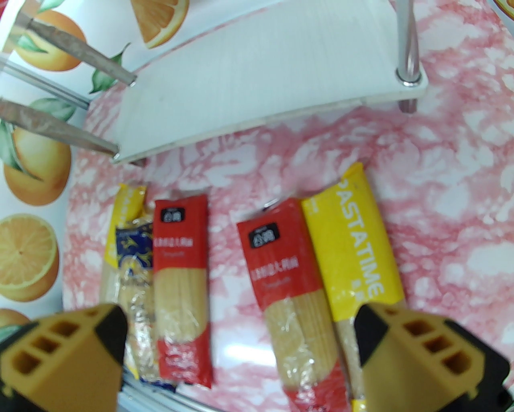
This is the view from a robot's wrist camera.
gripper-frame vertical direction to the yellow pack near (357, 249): down
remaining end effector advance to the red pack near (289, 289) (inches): 5.1
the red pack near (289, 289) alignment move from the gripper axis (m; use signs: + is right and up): 0.048, -0.121
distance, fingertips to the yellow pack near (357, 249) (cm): 19.0
